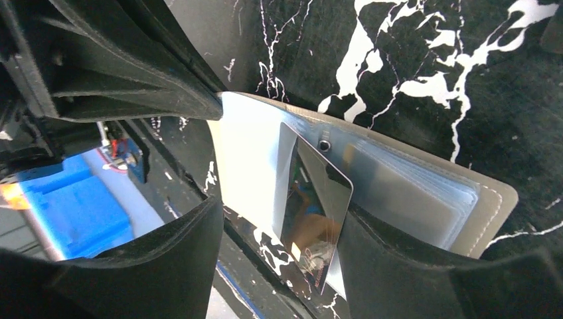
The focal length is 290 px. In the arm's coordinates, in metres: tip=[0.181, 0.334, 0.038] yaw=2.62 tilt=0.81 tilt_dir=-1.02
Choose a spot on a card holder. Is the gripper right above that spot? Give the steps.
Card holder: at (495, 199)
Where the gripper would land: (289, 192)
Offset right in the image ≈ 0.083 m
Offset up in the image ≈ 0.029 m, after correcting for the viewing angle (in raw pixels, the point is below the landing spot)
Image right, in the arm's axes = (cos(yaw), sin(yaw)) = (cos(2.62), sin(2.62)) = (-0.867, 0.498)
Image up, in the arm's axes = (-sin(yaw), cos(yaw)) = (-0.498, -0.867)
Move = offset right * image right + offset up * image up = 0.083 * (-0.867, 0.498) + 0.029 * (-0.498, -0.867) = (-0.086, 0.016) m
Goal = tip + move = (0.181, 0.334) + (-0.086, 0.016) = (0.095, 0.350) m
Distance to move = sqrt((-0.086)^2 + 0.016^2) = 0.087 m
Lined up (within 0.02 m)? 0.087 >= 0.02, so no
